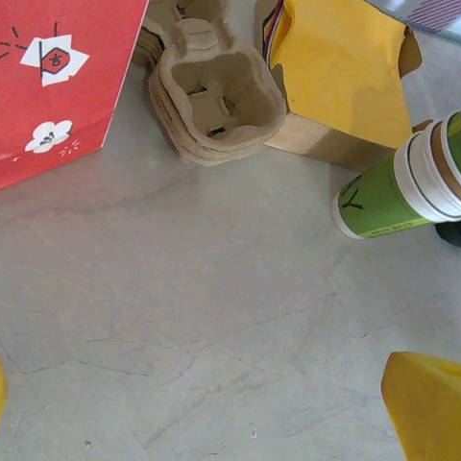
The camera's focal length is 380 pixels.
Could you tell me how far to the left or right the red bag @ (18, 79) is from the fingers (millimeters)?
left by 90 millimeters
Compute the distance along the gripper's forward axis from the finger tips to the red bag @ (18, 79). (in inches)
about 5.7 inches
